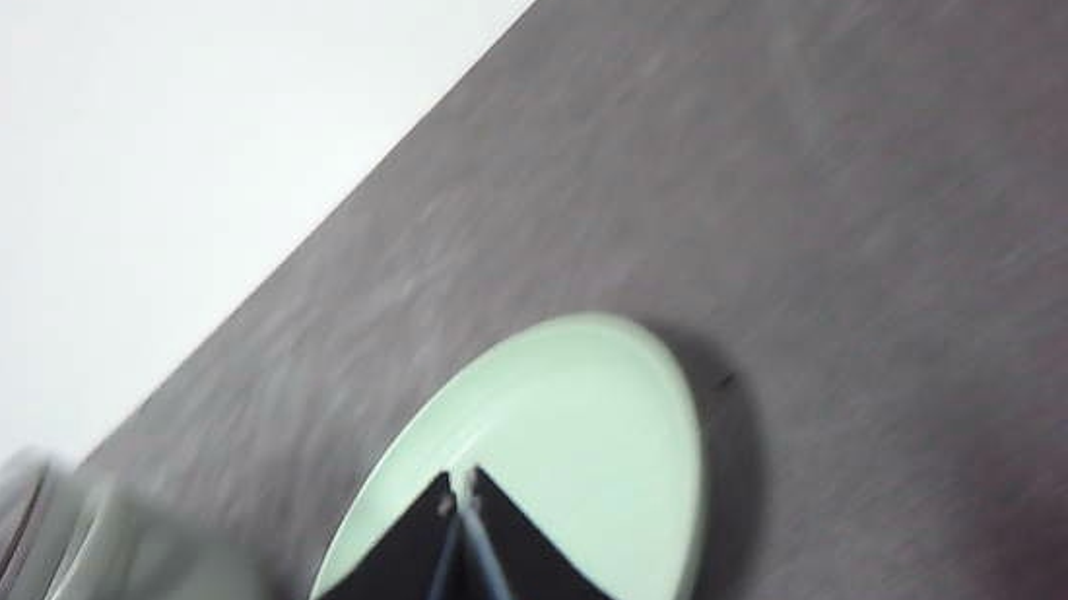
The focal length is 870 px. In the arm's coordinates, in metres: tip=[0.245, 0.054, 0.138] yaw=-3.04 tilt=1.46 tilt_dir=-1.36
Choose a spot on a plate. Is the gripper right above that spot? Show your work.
Plate: at (583, 445)
Where the gripper would land: below the image
Gap right in the image: about -0.047 m
Gap up in the image: about 0.158 m
Image right, in the arm's axes = (cos(yaw), sin(yaw)) = (cos(-3.04), sin(-3.04)) = (-0.995, -0.101)
Image up, in the arm's axes = (-sin(yaw), cos(yaw)) = (0.101, -0.995)
Move = gap right * image right + gap up * image up = -0.047 * (-0.995, -0.101) + 0.158 * (0.101, -0.995) = (0.063, -0.152) m
New position = tip + move = (0.245, 0.054) + (0.063, -0.152) = (0.308, -0.098) m
Distance to move = sqrt(0.063^2 + (-0.152)^2) = 0.165 m
Lined up (within 0.02 m)? 0.165 >= 0.02, so no
